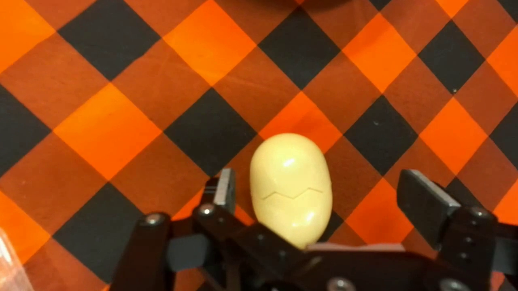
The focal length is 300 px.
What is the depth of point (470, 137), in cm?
21.8
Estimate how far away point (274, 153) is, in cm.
15.8
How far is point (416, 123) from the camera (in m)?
0.21
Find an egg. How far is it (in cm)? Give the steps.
Location: (290, 182)
Endpoints: (250, 194), (331, 187)
Size in the image = √((331 - 250)² + (194 - 187)²) = 81 px
True size ≈ 4.5 cm
Distance from the camera = focal length × true size / size in the image = 300 × 4.5 / 81 = 16.7 cm
